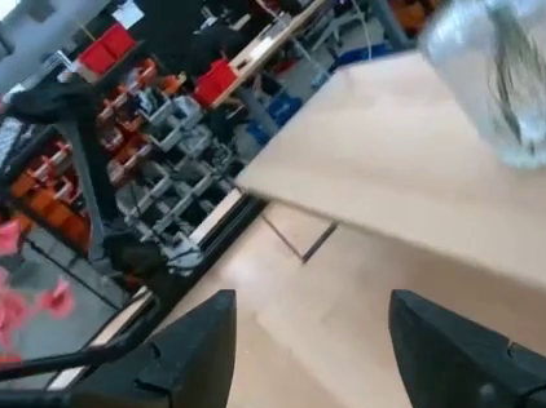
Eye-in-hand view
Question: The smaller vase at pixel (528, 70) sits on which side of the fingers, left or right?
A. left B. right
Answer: B.

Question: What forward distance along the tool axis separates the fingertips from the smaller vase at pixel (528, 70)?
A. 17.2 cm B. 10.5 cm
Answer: B.

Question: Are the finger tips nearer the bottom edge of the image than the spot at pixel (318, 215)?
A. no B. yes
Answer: B.

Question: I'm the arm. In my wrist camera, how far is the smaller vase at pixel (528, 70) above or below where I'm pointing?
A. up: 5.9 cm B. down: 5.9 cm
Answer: A.

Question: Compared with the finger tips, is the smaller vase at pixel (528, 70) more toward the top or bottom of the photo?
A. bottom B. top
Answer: B.

